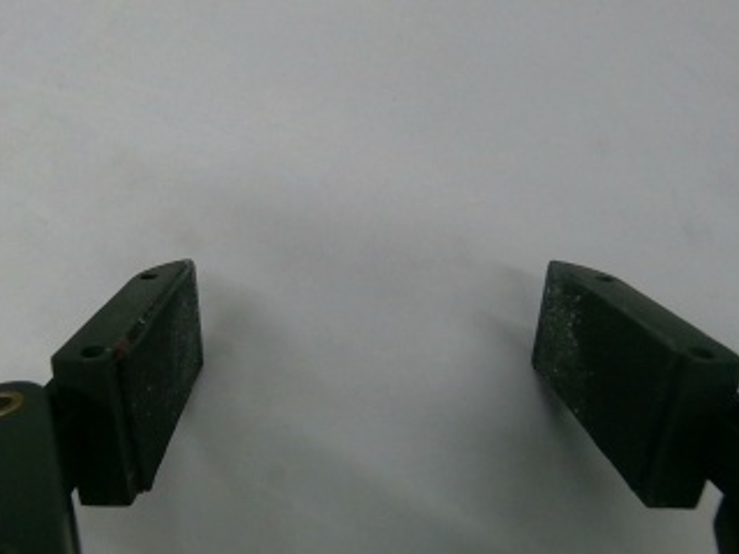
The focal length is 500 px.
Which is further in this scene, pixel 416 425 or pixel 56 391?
pixel 416 425

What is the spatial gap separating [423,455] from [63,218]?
0.13 m

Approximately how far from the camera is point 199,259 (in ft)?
0.47

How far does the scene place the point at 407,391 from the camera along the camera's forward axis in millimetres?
137

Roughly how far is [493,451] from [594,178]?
0.304 feet

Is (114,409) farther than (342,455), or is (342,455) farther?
(342,455)

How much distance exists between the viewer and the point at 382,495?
0.417 feet

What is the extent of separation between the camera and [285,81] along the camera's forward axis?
0.17 metres

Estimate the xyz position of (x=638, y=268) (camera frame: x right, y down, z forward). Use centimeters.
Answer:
(8.0, -0.2, 15.7)

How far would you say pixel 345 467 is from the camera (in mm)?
128

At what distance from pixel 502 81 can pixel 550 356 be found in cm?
10.8

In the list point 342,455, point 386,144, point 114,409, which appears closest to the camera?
point 114,409

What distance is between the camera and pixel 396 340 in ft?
0.47

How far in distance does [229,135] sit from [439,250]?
0.08 m

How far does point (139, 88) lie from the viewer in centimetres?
16.4

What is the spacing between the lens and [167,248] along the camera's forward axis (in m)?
0.14

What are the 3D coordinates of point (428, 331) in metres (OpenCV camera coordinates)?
(0.016, 0.015, 0.144)

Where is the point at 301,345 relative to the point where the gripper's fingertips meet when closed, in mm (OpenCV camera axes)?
(-18, 10, 26)

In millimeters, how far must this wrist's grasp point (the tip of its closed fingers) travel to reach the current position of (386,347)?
31

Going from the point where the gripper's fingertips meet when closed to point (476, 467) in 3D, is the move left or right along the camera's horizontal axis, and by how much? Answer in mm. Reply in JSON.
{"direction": "right", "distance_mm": 28}

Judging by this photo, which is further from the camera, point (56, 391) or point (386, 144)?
point (386, 144)

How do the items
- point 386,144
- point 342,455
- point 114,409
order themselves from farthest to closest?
point 386,144, point 342,455, point 114,409

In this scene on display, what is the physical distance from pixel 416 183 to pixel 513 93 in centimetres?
5.1

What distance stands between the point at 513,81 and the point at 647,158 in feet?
0.17

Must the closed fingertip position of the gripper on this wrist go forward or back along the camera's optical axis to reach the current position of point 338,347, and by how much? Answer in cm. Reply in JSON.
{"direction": "forward", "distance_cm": 2.7}

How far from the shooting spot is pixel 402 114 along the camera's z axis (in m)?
0.17

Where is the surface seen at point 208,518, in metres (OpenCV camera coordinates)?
(-0.040, 0.060, 0.121)
